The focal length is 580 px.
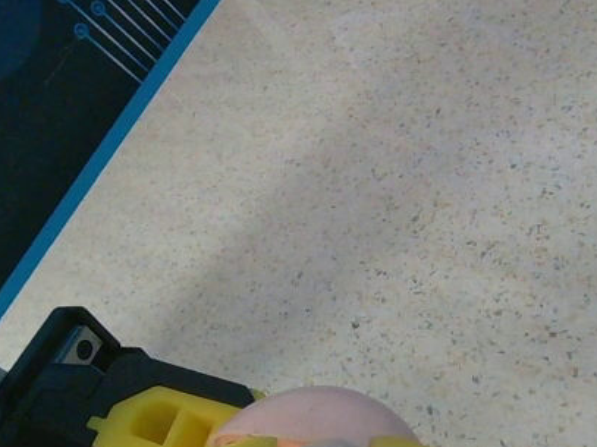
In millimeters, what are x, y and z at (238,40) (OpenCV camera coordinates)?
(-66, -202, 648)

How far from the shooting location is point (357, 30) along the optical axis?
0.503 metres

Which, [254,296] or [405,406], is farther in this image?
[254,296]

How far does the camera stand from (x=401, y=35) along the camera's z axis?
0.457 meters

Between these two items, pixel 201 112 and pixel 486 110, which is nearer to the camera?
pixel 486 110

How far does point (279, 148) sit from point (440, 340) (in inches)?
9.47

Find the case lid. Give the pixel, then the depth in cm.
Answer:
[313,411], 10.9 cm

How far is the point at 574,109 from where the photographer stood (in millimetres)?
316

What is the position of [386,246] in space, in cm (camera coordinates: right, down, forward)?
(5.3, 1.4, 34.6)

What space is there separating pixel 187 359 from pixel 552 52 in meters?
0.312

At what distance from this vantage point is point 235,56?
24.76 inches

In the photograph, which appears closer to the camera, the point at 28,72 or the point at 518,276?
the point at 518,276

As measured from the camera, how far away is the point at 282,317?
1.205 ft

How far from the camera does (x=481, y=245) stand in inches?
11.97

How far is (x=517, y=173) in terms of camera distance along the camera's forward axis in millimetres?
316

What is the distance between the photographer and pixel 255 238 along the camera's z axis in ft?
1.414

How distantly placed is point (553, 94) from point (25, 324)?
1.750 feet

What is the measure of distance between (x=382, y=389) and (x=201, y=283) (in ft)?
0.634
